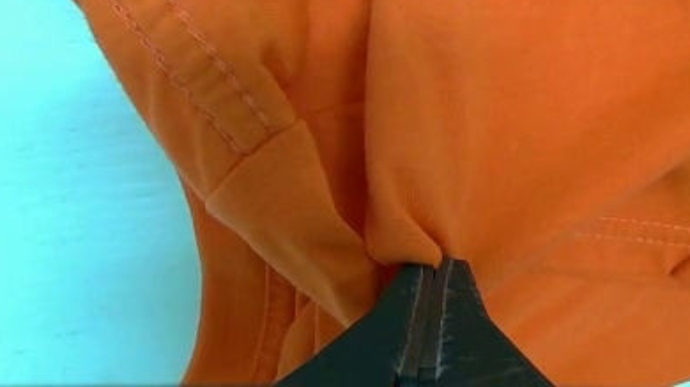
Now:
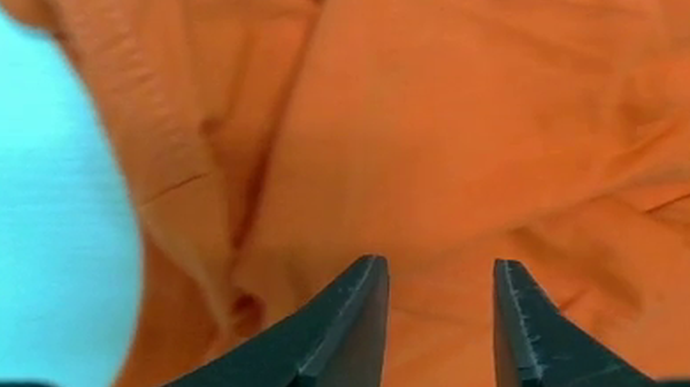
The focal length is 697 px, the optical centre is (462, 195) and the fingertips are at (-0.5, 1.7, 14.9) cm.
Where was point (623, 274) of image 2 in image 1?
out of view
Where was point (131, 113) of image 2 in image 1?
[162, 59]
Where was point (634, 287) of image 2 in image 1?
out of view
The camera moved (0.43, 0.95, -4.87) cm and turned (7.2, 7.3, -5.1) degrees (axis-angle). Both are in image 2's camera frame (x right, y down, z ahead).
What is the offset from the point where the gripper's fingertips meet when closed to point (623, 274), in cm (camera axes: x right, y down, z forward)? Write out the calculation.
Same point in image 1: out of view, so can't triangulate
Depth by eye: about 28.4 cm
Right of the camera = (x - centre x) * depth / focal length = (623 - 462) * 28.4 / 697 = 6.6 cm
Down from the camera = (y - centre y) * depth / focal length = (274 - 195) * 28.4 / 697 = 3.2 cm
From the fingertips = (right, down, depth) - fingertips = (6.6, 3.2, 28.4) - (-0.5, 1.7, 14.9) = (7.1, 1.5, 13.5) cm
If I closed now, would that point be between the fingertips? no
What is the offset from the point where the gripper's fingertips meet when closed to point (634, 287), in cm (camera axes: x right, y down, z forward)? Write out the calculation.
Same point in image 1: out of view, so can't triangulate
Depth by eye: about 28.6 cm
Right of the camera = (x - centre x) * depth / focal length = (634 - 462) * 28.6 / 697 = 7.1 cm
Down from the camera = (y - centre y) * depth / focal length = (287 - 195) * 28.6 / 697 = 3.8 cm
From the fingertips = (right, down, depth) - fingertips = (7.1, 3.8, 28.6) - (-0.5, 1.7, 14.9) = (7.6, 2.1, 13.7) cm
If I closed now, would that point be between the fingertips? no
